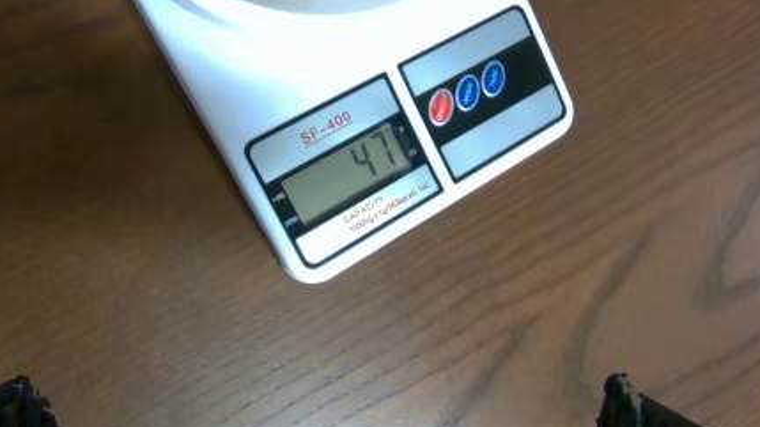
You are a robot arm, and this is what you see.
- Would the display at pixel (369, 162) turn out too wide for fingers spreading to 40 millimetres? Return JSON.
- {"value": false}
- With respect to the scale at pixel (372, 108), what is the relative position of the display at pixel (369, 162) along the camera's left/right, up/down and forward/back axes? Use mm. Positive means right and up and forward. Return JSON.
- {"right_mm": -1, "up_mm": -21, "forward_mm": -1}
